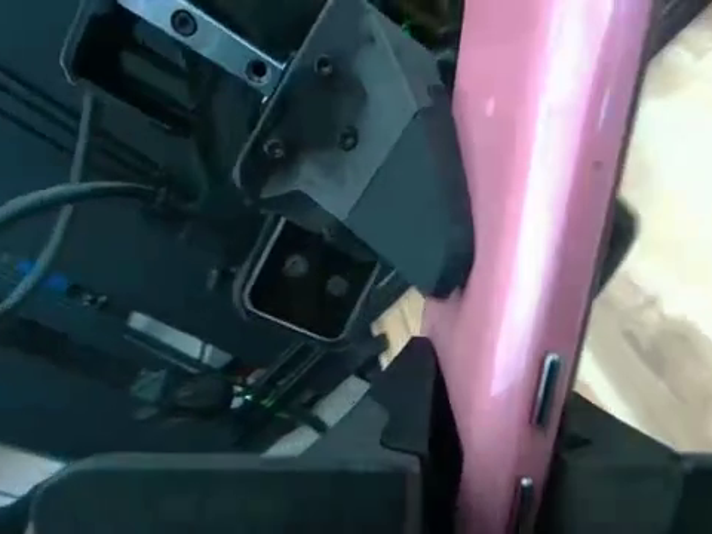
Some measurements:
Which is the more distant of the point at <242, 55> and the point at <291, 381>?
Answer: point at <291, 381>
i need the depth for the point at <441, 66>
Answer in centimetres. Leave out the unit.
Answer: 12.9
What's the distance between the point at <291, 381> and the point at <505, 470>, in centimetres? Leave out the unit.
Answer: 66.0
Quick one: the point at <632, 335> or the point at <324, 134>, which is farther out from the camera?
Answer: point at <632, 335>
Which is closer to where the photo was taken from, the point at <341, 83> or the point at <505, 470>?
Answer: point at <505, 470>
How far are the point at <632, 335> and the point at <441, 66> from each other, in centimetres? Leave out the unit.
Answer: 31.7
